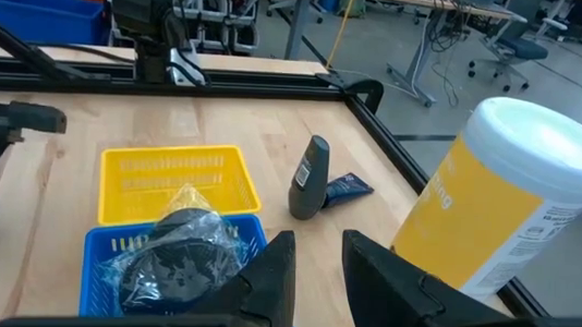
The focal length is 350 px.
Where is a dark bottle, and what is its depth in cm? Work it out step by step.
Pixel: (305, 197)
Edge pixels: (294, 174), (326, 181)
Size in pixels = √((326 − 294)² + (181 − 174)²) = 33 px
Real size ≈ 3.8 cm
Depth = focal length × real size / size in pixels = 350 × 3.8 / 33 = 40.3 cm
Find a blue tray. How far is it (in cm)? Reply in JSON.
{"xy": [111, 241], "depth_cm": 30.6}
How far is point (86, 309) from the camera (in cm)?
25.2
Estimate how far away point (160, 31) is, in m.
0.527
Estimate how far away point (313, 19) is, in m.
4.287
